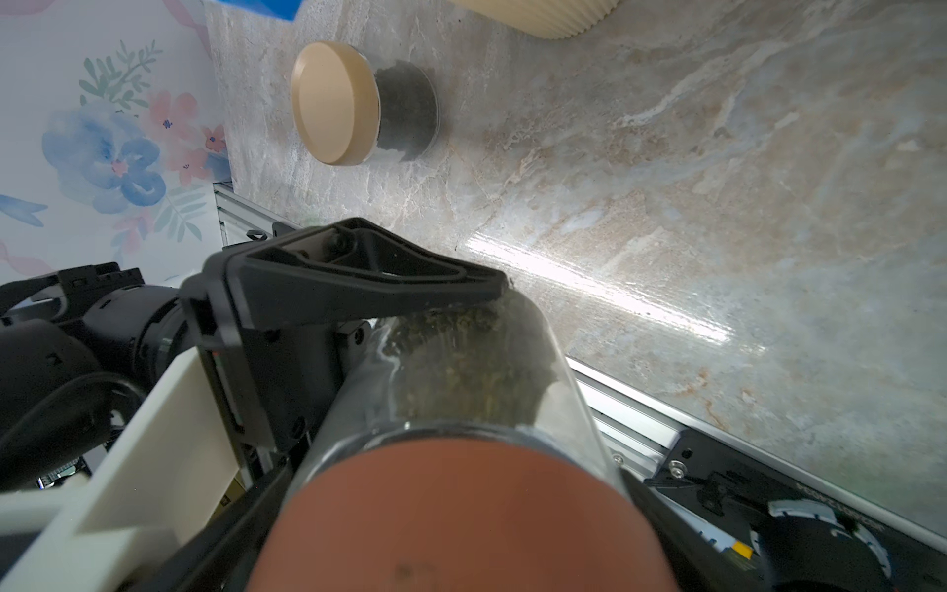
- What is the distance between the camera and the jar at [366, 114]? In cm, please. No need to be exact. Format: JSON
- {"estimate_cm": 25}
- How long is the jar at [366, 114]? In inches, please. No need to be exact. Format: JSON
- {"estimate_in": 5}
